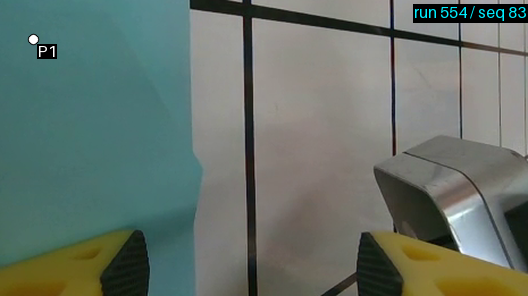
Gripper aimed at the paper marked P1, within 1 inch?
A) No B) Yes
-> A
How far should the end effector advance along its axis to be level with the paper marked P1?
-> 0.5 inches
